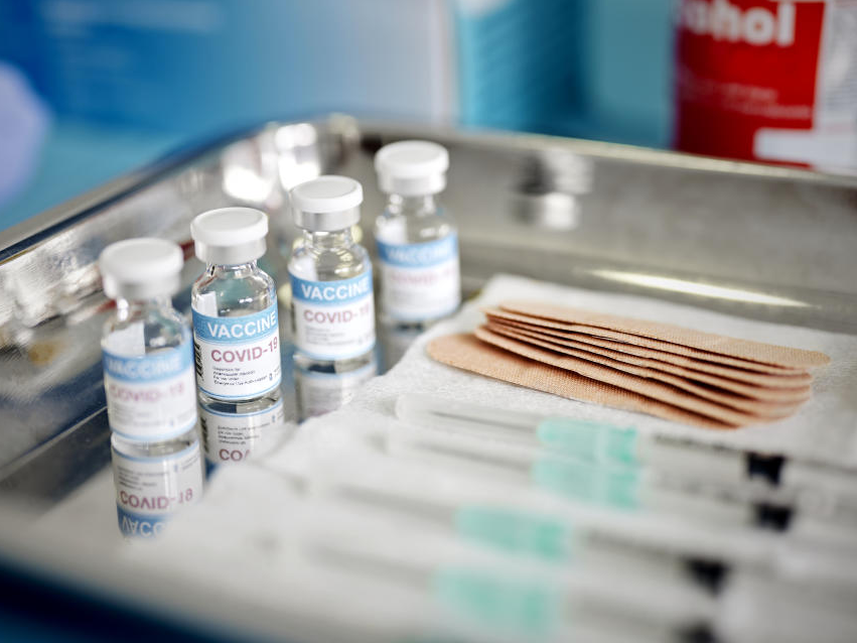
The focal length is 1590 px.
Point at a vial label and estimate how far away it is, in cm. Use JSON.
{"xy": [151, 392], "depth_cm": 28.3}
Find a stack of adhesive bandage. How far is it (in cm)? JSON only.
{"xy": [634, 364], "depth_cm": 30.2}
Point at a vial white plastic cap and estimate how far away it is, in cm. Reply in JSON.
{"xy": [141, 268], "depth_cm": 27.6}
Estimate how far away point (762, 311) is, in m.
0.33
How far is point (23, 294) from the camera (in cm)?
31.6
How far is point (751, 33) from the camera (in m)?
0.36
